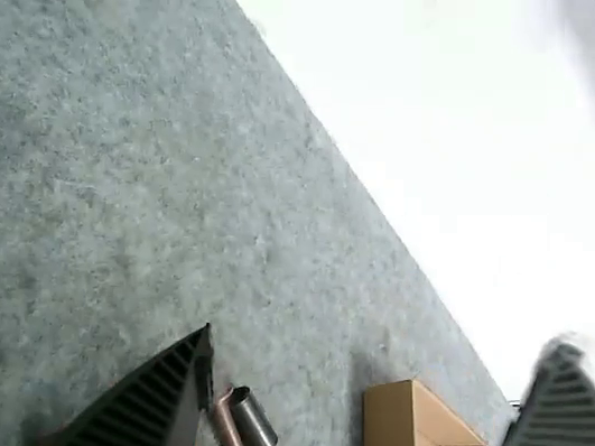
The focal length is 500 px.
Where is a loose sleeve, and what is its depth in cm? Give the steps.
Location: (252, 420)
Edge pixels: (237, 428), (265, 414)
Size in the image = √((265 - 237)² + (428 - 414)²) = 31 px
True size ≈ 1.7 cm
Distance = focal length × true size / size in the image = 500 × 1.7 / 31 = 27.4 cm
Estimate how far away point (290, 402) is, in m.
0.311
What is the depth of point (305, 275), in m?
0.368
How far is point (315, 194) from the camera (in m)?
0.417
